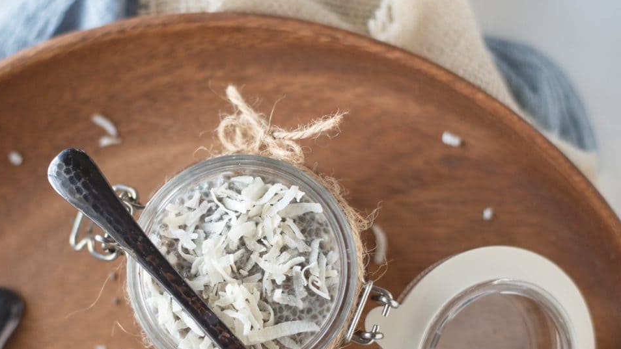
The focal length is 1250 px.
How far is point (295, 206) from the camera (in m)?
0.379
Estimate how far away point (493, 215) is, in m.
0.429
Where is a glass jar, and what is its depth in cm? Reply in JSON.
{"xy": [270, 177], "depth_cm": 38.8}
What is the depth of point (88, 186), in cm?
38.2
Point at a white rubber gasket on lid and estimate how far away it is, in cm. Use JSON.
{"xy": [418, 325], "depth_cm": 40.4}
